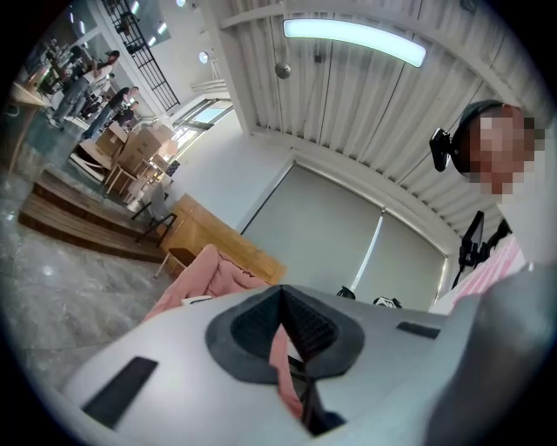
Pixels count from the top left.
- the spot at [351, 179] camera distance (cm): 161
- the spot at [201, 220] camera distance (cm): 147
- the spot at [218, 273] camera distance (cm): 59
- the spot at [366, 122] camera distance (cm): 106
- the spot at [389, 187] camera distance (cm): 146
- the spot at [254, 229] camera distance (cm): 164
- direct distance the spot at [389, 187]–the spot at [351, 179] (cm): 56
